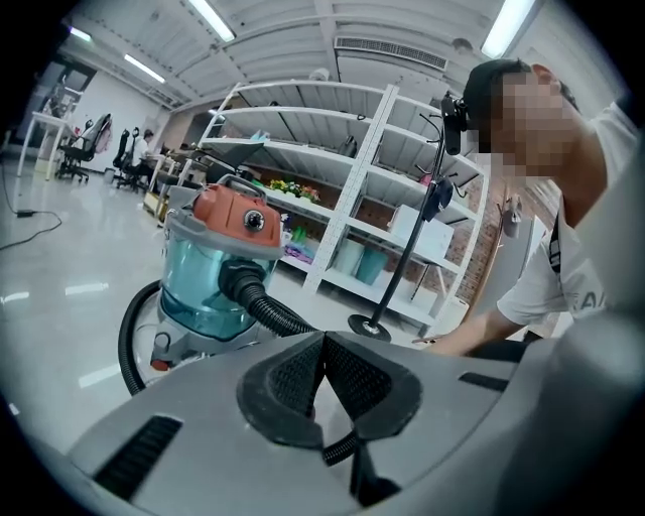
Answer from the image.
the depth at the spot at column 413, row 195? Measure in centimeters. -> 108.6
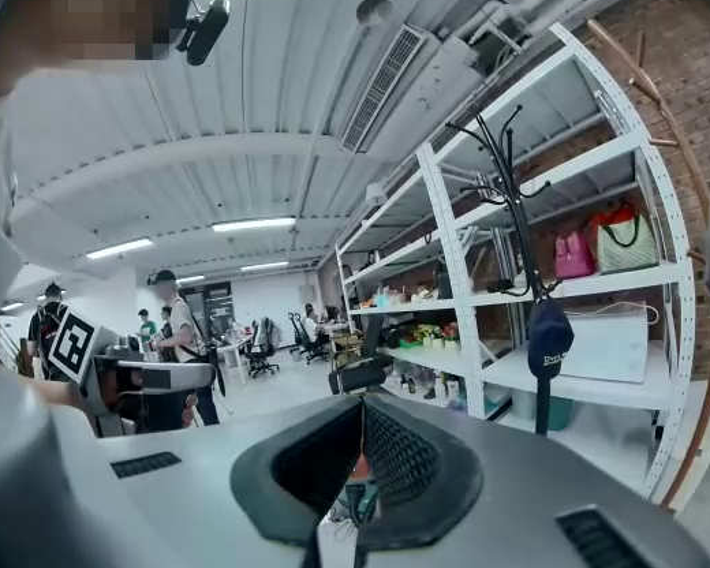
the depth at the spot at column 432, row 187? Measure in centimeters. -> 117.0
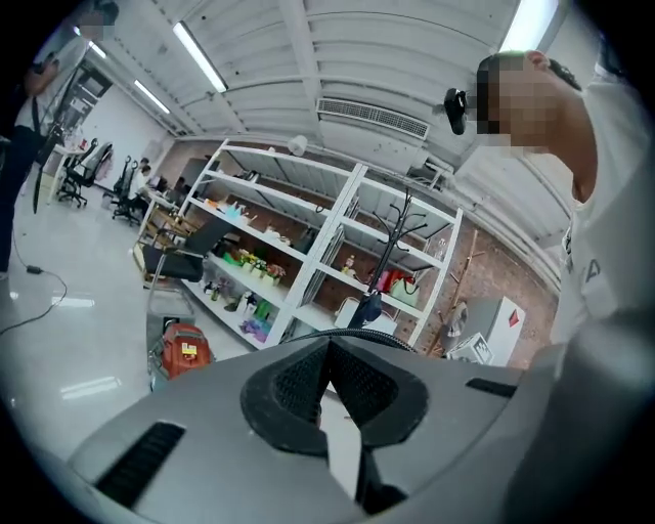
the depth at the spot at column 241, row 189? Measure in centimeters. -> 174.7
